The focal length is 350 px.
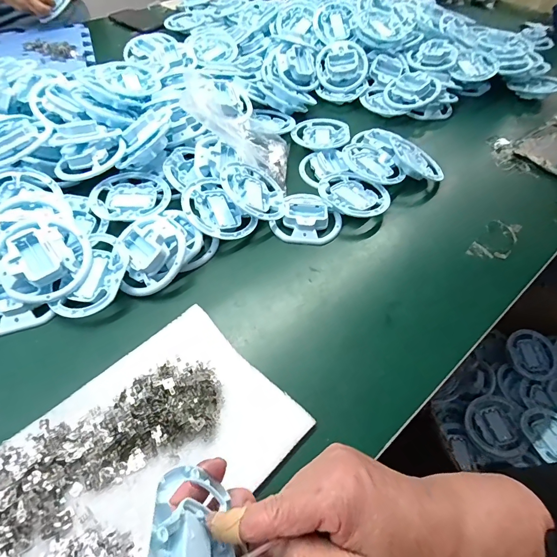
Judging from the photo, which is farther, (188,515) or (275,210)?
(275,210)

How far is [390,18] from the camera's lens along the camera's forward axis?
2.533ft

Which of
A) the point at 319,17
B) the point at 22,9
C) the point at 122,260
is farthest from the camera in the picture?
the point at 22,9

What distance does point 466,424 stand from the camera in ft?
2.26

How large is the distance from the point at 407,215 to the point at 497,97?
468 mm

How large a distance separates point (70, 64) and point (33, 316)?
2.291 feet

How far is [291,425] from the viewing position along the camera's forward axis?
33.1cm

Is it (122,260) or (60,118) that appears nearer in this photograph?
(122,260)

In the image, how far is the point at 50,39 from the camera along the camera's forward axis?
86.7 centimetres

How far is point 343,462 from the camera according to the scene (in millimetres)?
219

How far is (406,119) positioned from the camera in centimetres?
70.7

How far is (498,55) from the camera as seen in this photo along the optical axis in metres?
0.73

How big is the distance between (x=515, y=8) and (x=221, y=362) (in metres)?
1.38

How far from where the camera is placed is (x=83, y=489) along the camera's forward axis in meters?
0.30

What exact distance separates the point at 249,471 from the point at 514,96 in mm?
899

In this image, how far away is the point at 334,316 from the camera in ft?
1.38

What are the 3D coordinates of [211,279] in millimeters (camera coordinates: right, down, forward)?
(-88, 1, 456)

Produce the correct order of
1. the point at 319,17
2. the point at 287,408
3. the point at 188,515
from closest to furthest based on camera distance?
the point at 188,515 → the point at 287,408 → the point at 319,17

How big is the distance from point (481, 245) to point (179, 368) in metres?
0.44

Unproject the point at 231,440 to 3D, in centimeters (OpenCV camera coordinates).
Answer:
(-4.4, 15.1, 32.2)

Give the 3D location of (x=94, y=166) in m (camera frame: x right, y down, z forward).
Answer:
(-0.262, -0.159, 0.491)

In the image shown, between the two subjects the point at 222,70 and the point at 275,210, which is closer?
the point at 275,210

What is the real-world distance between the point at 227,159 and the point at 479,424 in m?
0.68
